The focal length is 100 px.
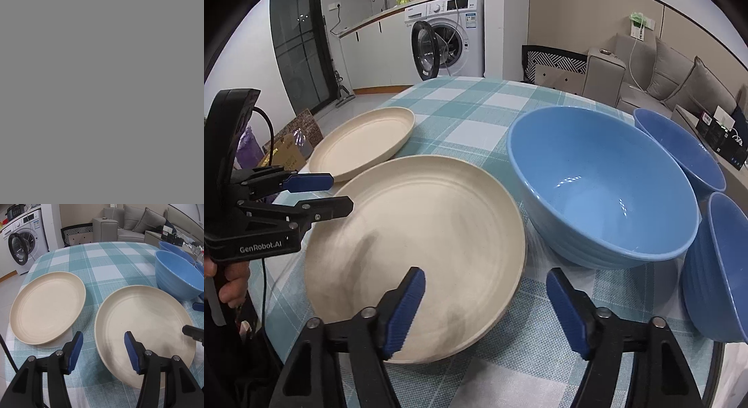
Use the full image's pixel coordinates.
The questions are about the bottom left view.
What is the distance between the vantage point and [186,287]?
0.453 feet

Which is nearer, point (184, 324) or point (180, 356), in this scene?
point (180, 356)

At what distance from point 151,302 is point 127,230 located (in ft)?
4.877

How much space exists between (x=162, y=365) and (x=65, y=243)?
1910 mm

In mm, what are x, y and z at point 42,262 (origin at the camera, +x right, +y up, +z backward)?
(-258, 189, -347)

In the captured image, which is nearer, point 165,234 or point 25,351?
point 25,351

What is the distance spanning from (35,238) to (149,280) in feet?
4.368

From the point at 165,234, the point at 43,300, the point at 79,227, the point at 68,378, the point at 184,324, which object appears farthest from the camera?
the point at 79,227

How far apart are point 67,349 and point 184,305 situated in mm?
293

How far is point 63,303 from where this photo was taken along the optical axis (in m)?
0.207

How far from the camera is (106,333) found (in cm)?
16.1

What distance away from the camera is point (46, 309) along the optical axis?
199 millimetres

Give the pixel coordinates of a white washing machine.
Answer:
[23, 237]

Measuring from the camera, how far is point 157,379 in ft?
0.144

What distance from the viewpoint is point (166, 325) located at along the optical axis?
0.553 feet

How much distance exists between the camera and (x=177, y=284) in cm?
15.4

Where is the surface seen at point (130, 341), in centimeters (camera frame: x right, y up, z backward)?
(3.0, -3.7, -9.7)

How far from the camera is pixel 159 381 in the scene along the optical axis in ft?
0.138

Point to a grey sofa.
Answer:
(136, 222)
